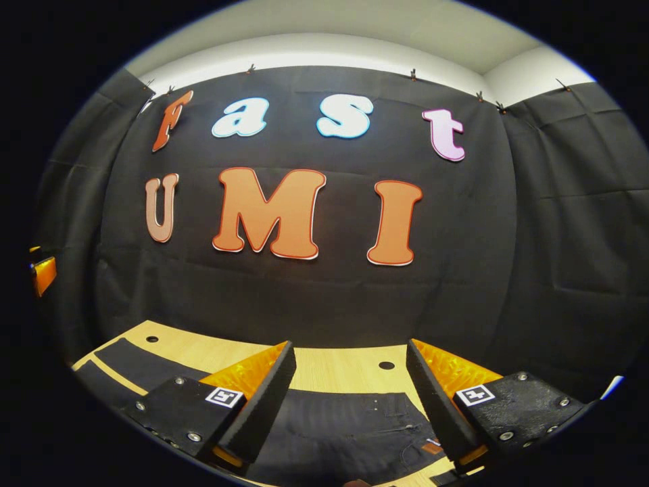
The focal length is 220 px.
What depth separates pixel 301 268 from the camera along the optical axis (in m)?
0.691

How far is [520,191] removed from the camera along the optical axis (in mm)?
638

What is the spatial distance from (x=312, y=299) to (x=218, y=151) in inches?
27.26

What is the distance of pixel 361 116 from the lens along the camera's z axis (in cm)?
66.2

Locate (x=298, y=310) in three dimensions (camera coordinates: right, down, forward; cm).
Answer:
(-9.3, 25.7, 70.4)

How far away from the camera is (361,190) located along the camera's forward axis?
26.72 inches

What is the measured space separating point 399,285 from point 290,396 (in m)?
0.539

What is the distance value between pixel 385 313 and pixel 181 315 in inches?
32.14

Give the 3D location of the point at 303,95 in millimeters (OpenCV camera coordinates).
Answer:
(-102, -650, 647)

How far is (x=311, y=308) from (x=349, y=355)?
24.7 cm

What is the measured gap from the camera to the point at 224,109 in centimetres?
65.1

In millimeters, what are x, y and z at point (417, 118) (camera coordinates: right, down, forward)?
(349, -570, 661)

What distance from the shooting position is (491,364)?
60.7 centimetres

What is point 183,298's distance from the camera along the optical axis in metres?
0.695

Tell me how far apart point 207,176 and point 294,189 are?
336 millimetres

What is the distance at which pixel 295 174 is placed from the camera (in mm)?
661

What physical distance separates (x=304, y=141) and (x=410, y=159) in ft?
1.238

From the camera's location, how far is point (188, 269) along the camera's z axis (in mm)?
685
